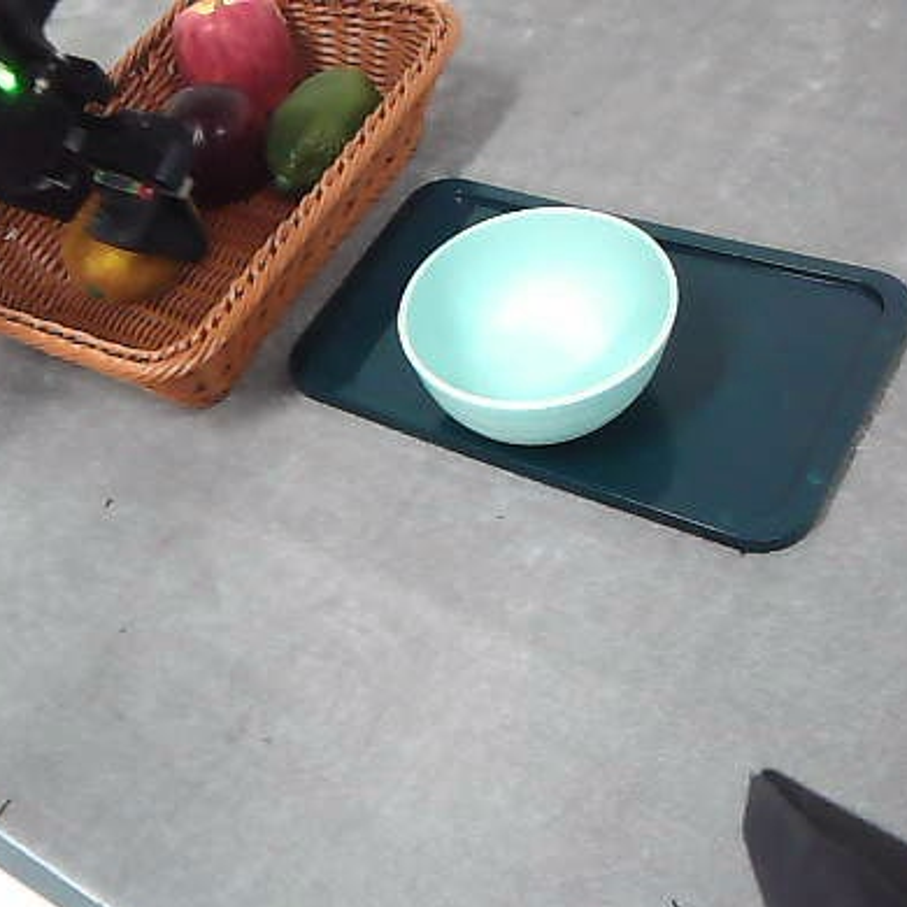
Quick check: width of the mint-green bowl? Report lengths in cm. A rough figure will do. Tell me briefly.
12 cm or so.
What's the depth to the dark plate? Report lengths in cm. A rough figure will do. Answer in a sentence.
I'd say 46 cm.
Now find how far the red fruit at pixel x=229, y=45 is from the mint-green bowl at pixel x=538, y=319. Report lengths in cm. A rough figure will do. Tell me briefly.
About 25 cm.
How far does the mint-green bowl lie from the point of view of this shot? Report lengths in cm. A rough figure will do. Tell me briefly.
51 cm, roughly.
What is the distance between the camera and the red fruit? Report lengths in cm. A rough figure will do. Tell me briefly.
59 cm from the camera.
